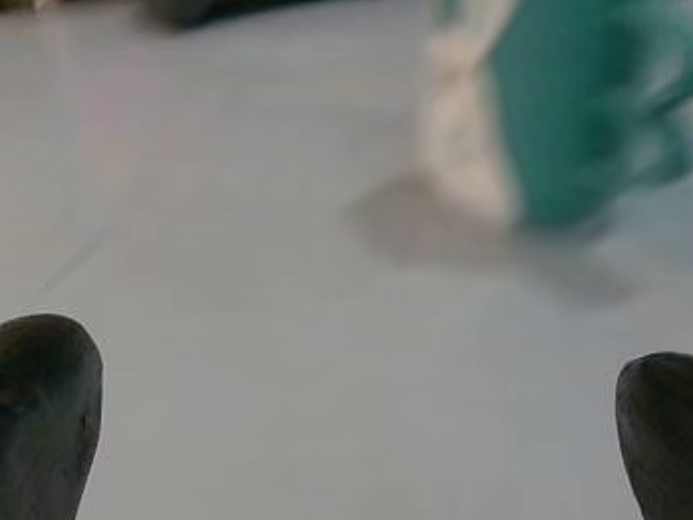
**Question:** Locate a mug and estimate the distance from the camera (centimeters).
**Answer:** 560,64, 25.4 centimetres

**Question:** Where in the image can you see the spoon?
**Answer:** There isn't a spoon in this view.

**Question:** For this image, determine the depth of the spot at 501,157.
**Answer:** 27.7 centimetres.

